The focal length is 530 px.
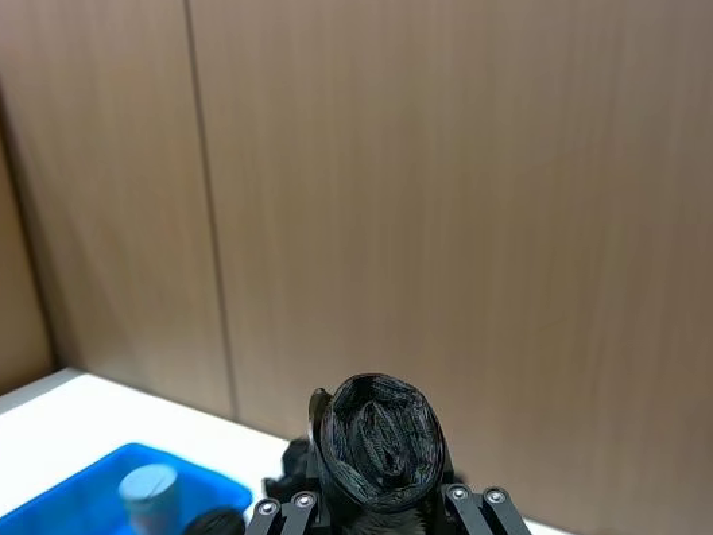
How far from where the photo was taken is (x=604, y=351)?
450 millimetres

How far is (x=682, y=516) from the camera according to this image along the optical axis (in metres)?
0.45

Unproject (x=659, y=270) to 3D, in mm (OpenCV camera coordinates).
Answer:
(239, 2, 412)

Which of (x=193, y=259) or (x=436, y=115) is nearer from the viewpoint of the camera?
(x=436, y=115)

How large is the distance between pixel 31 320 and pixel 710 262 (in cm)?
92.1

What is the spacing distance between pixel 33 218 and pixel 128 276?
212 mm

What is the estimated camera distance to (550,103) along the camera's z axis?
423mm

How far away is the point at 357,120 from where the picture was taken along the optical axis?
513 millimetres

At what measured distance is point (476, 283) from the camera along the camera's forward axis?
0.49 metres

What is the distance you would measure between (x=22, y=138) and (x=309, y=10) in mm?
521

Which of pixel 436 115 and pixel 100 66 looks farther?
pixel 100 66

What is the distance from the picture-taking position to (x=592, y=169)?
0.42m

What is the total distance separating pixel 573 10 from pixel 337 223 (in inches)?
11.07

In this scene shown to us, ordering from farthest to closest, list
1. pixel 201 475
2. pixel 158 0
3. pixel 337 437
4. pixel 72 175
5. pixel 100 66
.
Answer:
pixel 72 175
pixel 100 66
pixel 158 0
pixel 201 475
pixel 337 437

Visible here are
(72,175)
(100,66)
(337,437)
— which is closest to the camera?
(337,437)

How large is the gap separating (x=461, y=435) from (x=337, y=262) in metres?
0.23

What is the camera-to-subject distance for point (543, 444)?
0.50m

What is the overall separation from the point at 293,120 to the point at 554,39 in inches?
10.23

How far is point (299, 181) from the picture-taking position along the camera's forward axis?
1.856 feet

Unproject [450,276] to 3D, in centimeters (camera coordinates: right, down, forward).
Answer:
(9.0, 0.9, 50.6)

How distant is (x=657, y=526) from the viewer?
0.47 metres

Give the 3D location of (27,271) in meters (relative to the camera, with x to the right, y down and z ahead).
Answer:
(-0.522, 0.007, 0.846)

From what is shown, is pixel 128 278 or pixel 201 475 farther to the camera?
pixel 128 278
